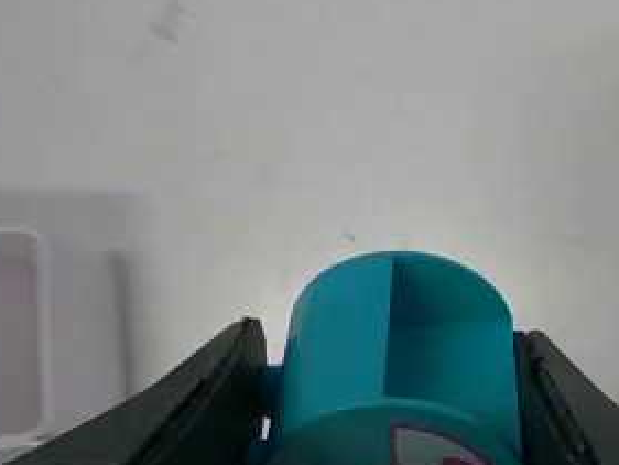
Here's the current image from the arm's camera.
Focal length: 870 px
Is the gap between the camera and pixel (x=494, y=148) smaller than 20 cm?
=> No.
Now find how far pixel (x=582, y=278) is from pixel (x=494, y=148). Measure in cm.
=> 7.8
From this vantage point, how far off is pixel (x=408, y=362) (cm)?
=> 12.7
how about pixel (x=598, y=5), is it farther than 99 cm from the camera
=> No.
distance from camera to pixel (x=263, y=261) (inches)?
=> 17.8
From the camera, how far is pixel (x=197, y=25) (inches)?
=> 19.2
